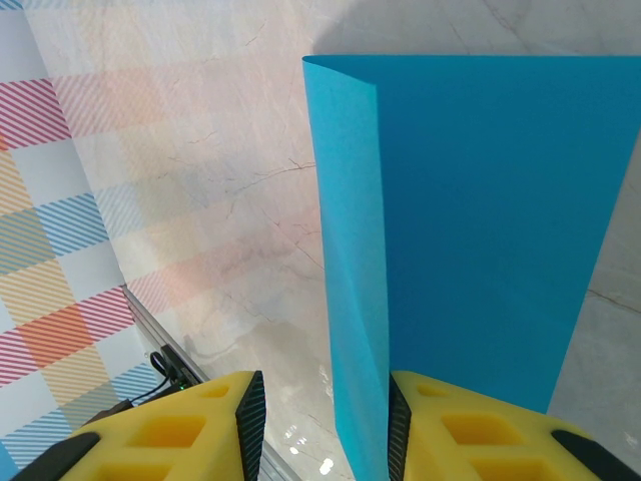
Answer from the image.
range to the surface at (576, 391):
10.3 centimeters
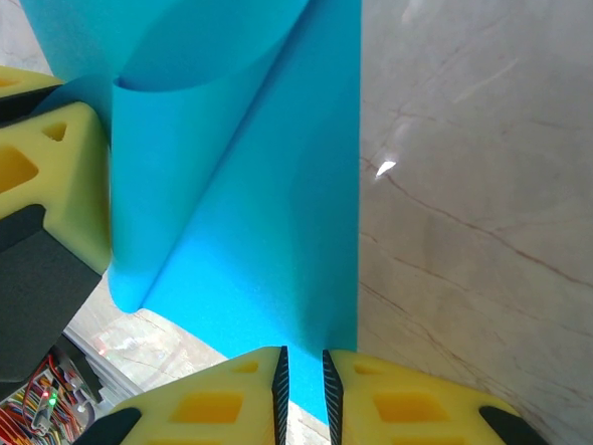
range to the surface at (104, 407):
39.9 centimeters
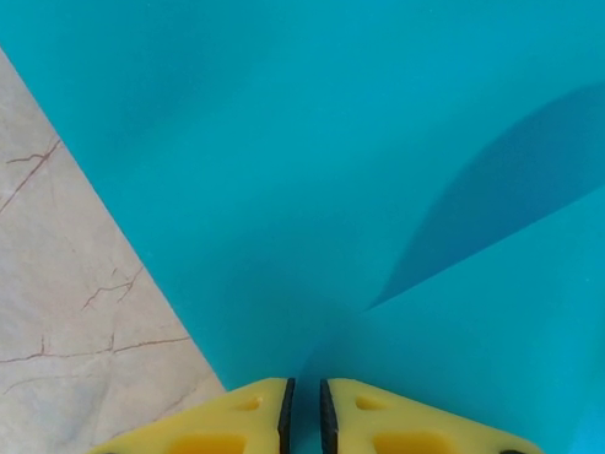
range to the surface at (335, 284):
9.0 centimeters
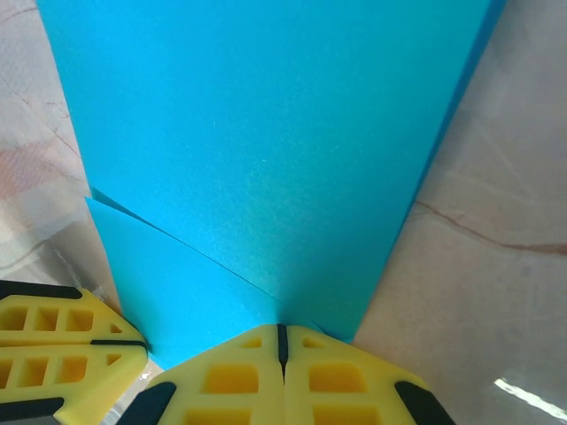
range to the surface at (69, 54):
9.1 centimeters
